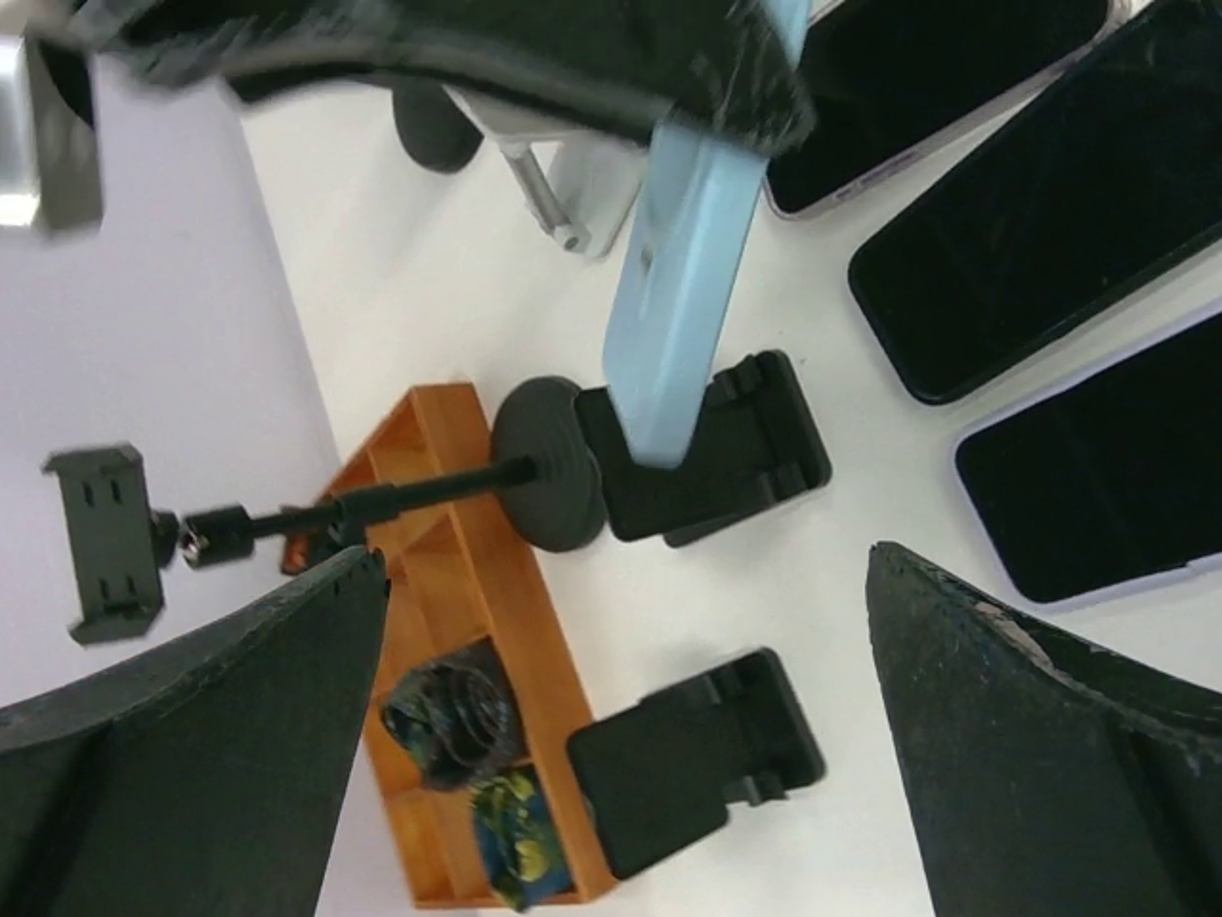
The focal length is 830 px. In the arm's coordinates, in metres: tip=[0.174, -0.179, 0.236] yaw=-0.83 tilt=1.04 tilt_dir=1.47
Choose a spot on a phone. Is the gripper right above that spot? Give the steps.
Phone: at (1165, 144)
Going straight down, the gripper lands at: (1087, 437)
Gap right in the image ≈ 0.015 m
Gap up in the image ≈ 0.096 m
Image right, in the arm's axes = (cos(yaw), sin(yaw)) = (cos(-0.83), sin(-0.83)) = (0.675, -0.738)
Image up, in the arm's axes = (-sin(yaw), cos(yaw)) = (0.738, 0.675)
Move = gap right × image right + gap up × image up = 0.015 × (0.675, -0.738) + 0.096 × (0.738, 0.675) = (0.081, 0.054) m
Goal = tip + move = (0.174, -0.179) + (0.081, 0.054) = (0.255, -0.125) m
Length of the move = √(0.081² + 0.054²) = 0.097 m
Lined up (within 0.02 m)? 0.097 ≥ 0.02, so no
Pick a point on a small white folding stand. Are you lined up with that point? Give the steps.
Small white folding stand: at (579, 195)
Going straight down, the gripper lands at: (1087, 437)
Gap right in the image ≈ -0.277 m
Gap up in the image ≈ 0.109 m
Image right, in the arm's axes = (cos(yaw), sin(yaw)) = (cos(-0.83), sin(-0.83)) = (0.675, -0.738)
Image up, in the arm's axes = (-sin(yaw), cos(yaw)) = (0.738, 0.675)
Move = gap right × image right + gap up × image up = -0.277 × (0.675, -0.738) + 0.109 × (0.738, 0.675) = (-0.107, 0.278) m
Goal = tip + move = (0.174, -0.179) + (-0.107, 0.278) = (0.067, 0.099) m
Length of the move = √((-0.107)² + 0.278²) = 0.298 m
Lined up (within 0.02 m)? 0.298 ≥ 0.02, so no
